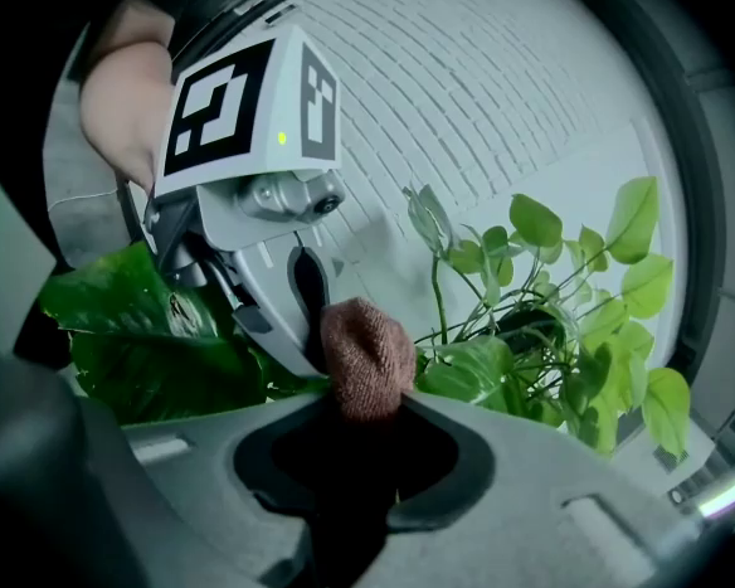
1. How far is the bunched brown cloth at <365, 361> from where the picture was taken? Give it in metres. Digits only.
0.069
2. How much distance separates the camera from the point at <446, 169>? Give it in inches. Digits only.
18.9
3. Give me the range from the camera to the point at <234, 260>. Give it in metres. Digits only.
0.090
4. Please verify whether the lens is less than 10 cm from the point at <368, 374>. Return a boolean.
true
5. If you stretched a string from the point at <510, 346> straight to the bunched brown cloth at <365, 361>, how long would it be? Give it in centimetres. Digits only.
31.5
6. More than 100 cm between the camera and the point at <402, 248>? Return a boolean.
false
